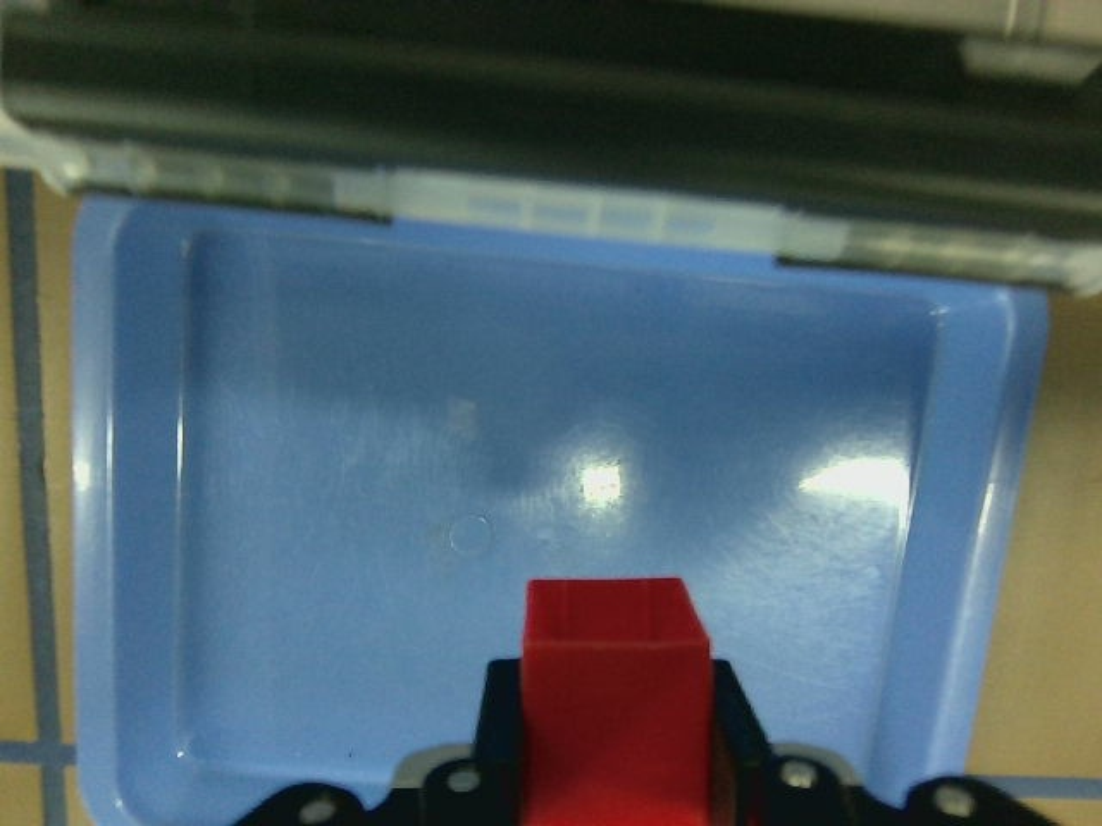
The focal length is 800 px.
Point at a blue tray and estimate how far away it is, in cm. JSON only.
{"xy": [350, 425], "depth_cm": 30.3}
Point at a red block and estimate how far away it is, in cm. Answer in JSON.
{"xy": [617, 653], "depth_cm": 13.5}
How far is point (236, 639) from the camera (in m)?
0.314
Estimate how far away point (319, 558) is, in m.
0.310
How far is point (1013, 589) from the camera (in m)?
0.326
